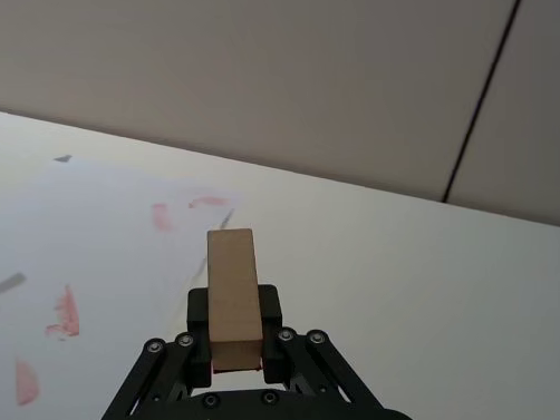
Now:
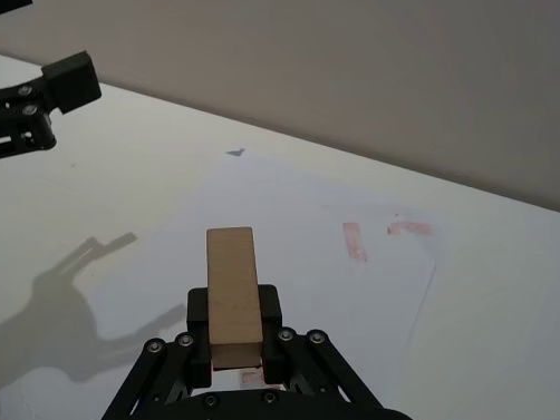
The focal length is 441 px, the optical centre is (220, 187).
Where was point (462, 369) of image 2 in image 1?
hidden
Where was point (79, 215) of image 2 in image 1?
out of view
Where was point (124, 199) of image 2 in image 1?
out of view
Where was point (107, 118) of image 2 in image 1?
out of view
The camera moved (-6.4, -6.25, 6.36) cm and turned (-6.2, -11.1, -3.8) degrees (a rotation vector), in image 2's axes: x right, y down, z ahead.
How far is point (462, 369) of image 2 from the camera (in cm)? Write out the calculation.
Match in image 1: hidden, so can't triangulate
Depth ≈ 26.8 cm
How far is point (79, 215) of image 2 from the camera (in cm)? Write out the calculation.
Match in image 1: out of view, so can't triangulate
Depth ≈ 38.6 cm
